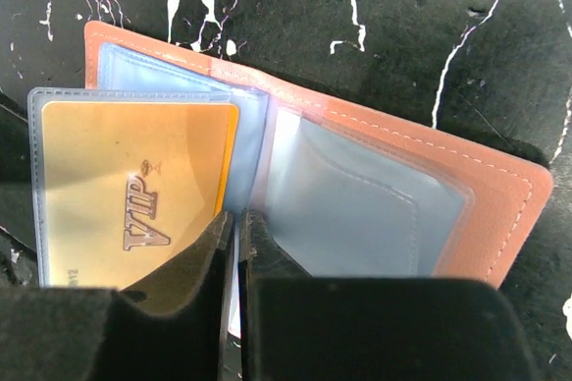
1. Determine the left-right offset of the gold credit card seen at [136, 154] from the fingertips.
Just about 2.5 cm left.
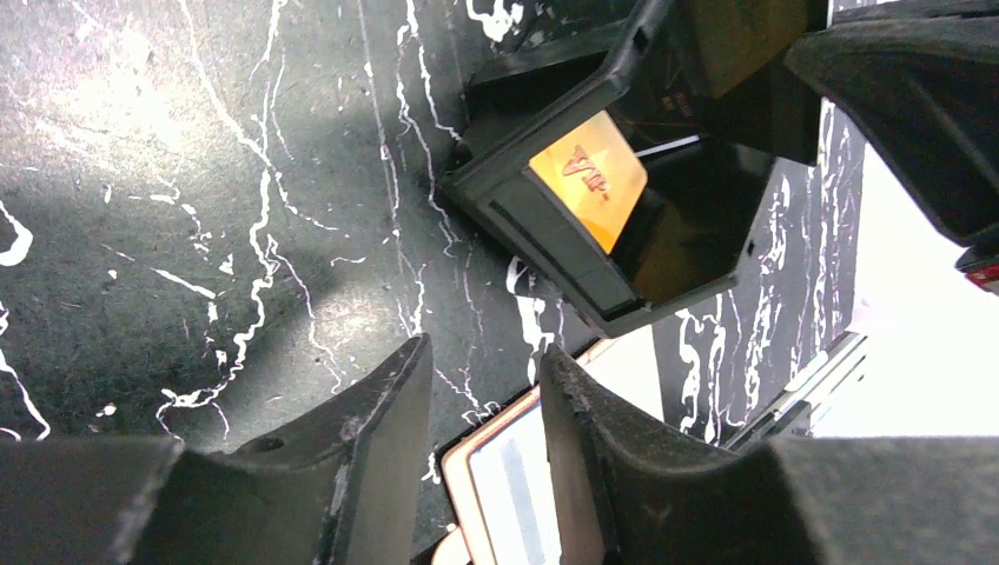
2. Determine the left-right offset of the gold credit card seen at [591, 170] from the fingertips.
Just about 4.7 cm right.
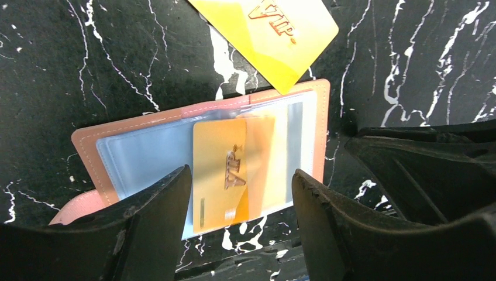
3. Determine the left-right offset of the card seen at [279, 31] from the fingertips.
Just about 2.3 cm right.
